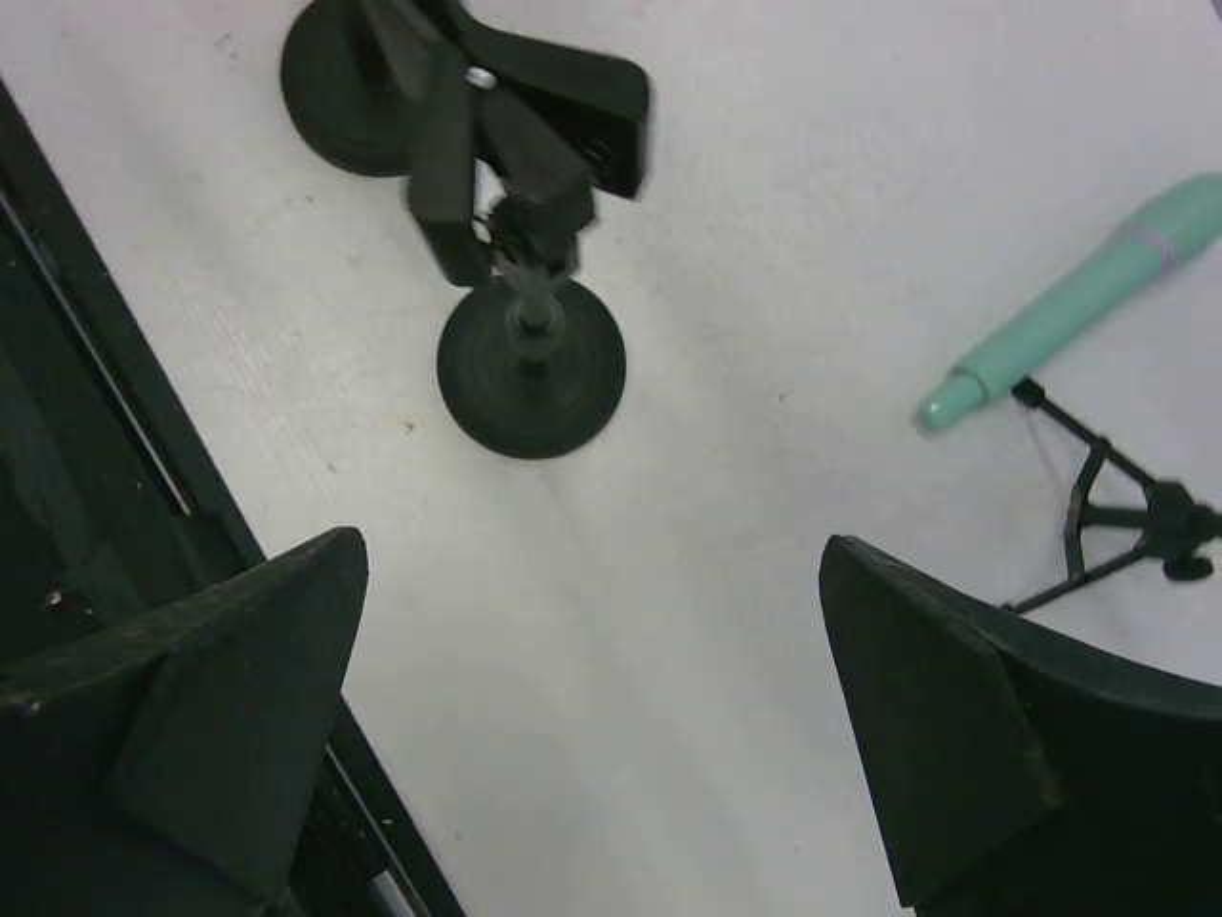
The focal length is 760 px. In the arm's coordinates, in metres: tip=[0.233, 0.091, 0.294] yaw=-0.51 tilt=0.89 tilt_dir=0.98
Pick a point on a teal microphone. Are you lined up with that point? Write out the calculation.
Teal microphone: pixel (1089, 295)
Spot straight below the gripper: (547, 496)
Gap right in the picture: about 0.323 m
Gap up in the picture: about 0.122 m
Picture right, in the arm's axes = (cos(yaw), sin(yaw)) = (cos(-0.51), sin(-0.51)) = (0.873, -0.488)
Picture up, in the arm's axes = (-sin(yaw), cos(yaw)) = (0.488, 0.873)
Move = gap right * picture right + gap up * picture up = 0.323 * (0.873, -0.488) + 0.122 * (0.488, 0.873) = (0.342, -0.051) m
Goal = tip + move = (0.233, 0.091) + (0.342, -0.051) = (0.575, 0.040) m
Distance to move = sqrt(0.342^2 + (-0.051)^2) = 0.346 m
Lined up (within 0.02 m)? 0.346 >= 0.02, so no
